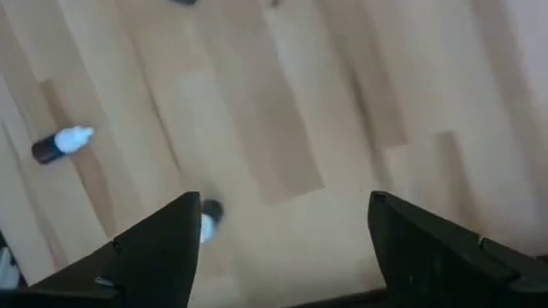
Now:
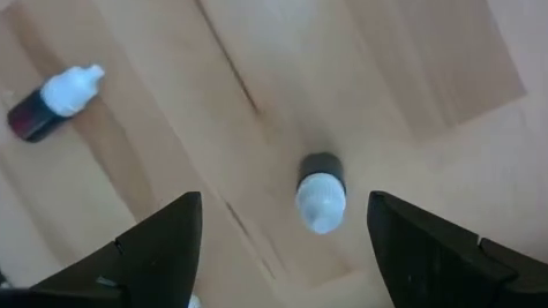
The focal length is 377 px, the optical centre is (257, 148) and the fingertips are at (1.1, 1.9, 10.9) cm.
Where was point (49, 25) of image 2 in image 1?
[67, 98]
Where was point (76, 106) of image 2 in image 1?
[74, 148]
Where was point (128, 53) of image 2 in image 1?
[110, 124]
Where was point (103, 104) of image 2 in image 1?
[90, 150]
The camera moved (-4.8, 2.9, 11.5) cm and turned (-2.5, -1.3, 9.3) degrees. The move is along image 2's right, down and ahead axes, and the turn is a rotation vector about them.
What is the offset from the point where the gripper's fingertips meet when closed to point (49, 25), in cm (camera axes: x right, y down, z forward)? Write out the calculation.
Same point in image 1: (67, 98)
Lens distortion: small
With the camera's turn undone = (67, 98) rotated by (2.5, 1.3, -9.3) degrees = (70, 112)
Shift in y = 112 - 25 = 87 px
Pixels from centre = 112 - 148 = -36 px
Depth = (focal length * move down - pixels from centre * move ahead) / shift = (377 * 2.9 - (-36) * 11.5) / 87 = (1093.3 - (-414)) / 87 = 1507.3 / 87 = 17.3 cm
Right of the camera = (x - centre x) * depth / focal length = (49 - 257) * 17.3 / 377 = -9.5 cm
Down from the camera = (y - centre y) * depth / focal length = (25 - 148) * 17.3 / 377 = -5.6 cm
Offset = (right, down, depth) - fingertips = (-9.5, -5.6, 17.3) - (1.1, 1.9, 10.9) = (-10.6, -7.5, 6.4) cm
Between the fingers? no
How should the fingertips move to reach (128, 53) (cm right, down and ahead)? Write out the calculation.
Same point in image 1: (110, 124)
Lens distortion: small
With the camera's turn undone = (110, 124) rotated by (2.5, 1.3, -9.3) degrees = (116, 131)
Shift in y = 131 - 53 = 78 px
Pixels from centre = 131 - 148 = -17 px
Depth = (focal length * move down - pixels from centre * move ahead) / shift = (377 * 2.9 - (-17) * 11.5) / 78 = (1093.3 - (-195.5)) / 78 = 1288.8 / 78 = 16.5 cm
Right of the camera = (x - centre x) * depth / focal length = (128 - 257) * 16.5 / 377 = -5.6 cm
Down from the camera = (y - centre y) * depth / focal length = (53 - 148) * 16.5 / 377 = -4.2 cm
Offset = (right, down, depth) - fingertips = (-5.6, -4.2, 16.5) - (1.1, 1.9, 10.9) = (-6.7, -6.1, 5.6) cm
Between the fingers? no
